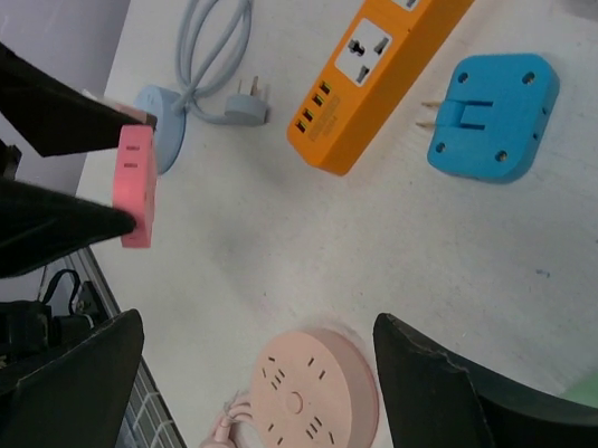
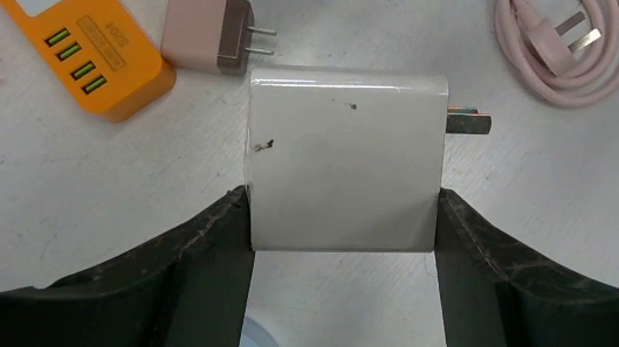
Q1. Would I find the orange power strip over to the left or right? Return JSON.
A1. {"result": "left"}

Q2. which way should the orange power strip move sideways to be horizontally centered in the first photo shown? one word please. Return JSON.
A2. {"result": "left"}

